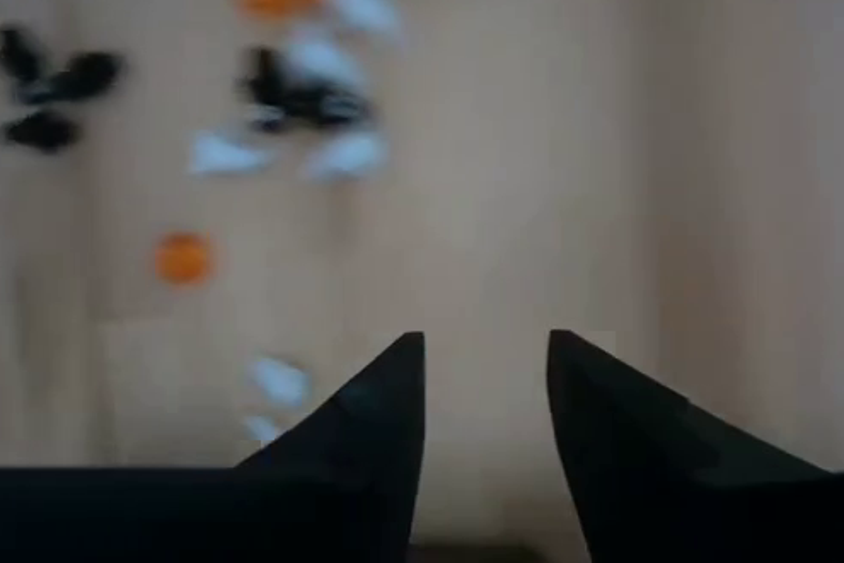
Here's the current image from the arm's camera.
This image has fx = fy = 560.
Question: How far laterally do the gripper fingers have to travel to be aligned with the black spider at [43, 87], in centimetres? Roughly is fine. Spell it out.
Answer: Left by nineteen centimetres.

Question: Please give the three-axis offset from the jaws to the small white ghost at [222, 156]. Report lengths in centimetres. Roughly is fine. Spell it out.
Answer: Left by ten centimetres, then up by one centimetre, then forward by fourteen centimetres.

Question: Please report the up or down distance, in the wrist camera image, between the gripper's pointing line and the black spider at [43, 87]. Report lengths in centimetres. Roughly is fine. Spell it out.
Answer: Up by four centimetres.

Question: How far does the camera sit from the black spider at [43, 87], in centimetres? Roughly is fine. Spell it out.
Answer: Twenty-six centimetres.

